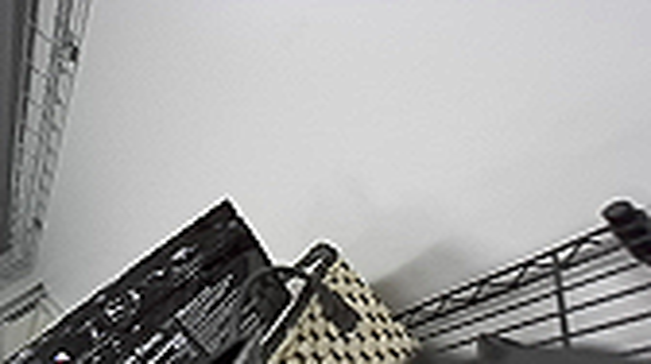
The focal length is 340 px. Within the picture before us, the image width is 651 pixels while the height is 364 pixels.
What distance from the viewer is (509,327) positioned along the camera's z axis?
0.437 m

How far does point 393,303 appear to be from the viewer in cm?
53.7
